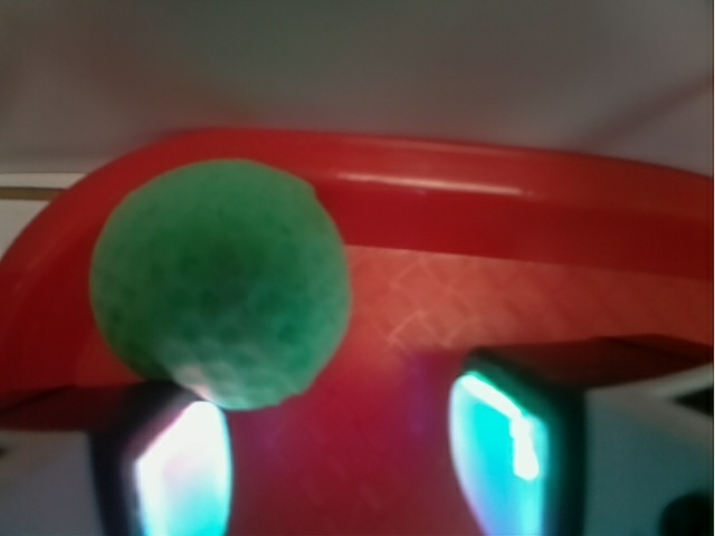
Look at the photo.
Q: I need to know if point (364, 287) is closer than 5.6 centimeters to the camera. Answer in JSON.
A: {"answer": false}
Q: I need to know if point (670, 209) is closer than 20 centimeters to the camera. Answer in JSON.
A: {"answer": true}
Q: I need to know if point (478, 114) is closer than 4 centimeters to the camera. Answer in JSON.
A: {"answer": false}
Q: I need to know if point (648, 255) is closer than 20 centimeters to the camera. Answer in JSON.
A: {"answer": true}
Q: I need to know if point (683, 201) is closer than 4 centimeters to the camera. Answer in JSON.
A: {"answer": false}
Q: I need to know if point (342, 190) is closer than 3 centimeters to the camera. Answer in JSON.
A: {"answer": false}
